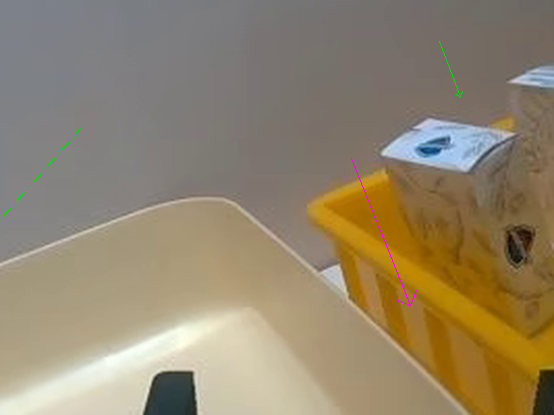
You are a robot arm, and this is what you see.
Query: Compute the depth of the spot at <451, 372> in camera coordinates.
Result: Around 13.4 in.
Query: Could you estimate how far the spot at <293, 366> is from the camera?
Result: Somewhere near 16.2 in.
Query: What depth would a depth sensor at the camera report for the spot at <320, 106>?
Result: It's about 19.7 in away.
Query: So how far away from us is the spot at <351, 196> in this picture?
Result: Roughly 17.3 in from the viewpoint.
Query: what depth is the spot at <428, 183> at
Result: That's 14.4 in.
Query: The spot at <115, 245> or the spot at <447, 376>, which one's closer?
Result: The spot at <447, 376> is closest.
